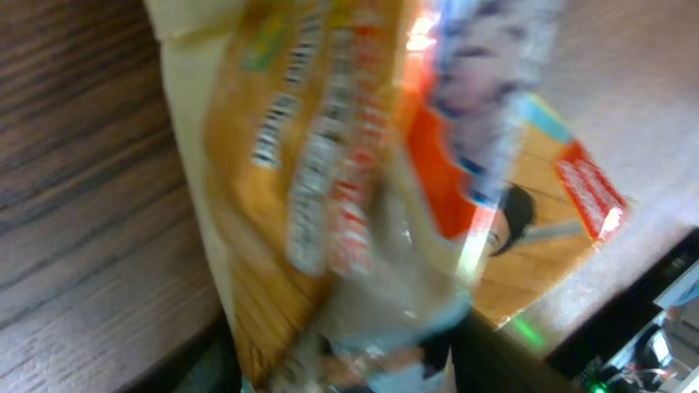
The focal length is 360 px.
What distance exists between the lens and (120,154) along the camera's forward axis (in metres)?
0.080

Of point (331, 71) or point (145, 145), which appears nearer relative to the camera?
point (331, 71)

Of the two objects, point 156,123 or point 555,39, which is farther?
point 555,39

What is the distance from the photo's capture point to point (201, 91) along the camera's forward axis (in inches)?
2.48

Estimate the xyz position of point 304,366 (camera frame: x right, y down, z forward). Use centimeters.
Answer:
(-0.8, 2.9, 6.0)

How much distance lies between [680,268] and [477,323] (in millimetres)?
396

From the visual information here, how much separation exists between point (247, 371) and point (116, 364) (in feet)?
0.198

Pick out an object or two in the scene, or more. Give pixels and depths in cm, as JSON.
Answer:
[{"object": "bag", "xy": [360, 187], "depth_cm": 5.7}]

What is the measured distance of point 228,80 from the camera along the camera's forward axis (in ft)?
0.202

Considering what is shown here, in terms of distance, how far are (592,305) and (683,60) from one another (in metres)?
0.207

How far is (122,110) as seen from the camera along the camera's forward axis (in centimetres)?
7.7

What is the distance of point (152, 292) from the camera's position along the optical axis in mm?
99

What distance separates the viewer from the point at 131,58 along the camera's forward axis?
0.241 ft

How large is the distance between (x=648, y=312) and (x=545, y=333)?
0.118 meters

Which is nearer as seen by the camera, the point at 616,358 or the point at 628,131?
the point at 628,131

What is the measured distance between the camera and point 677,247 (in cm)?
34.5

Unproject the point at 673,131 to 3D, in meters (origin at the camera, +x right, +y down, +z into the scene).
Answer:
(0.203, -0.041, 0.221)

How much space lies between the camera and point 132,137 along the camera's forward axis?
80 mm
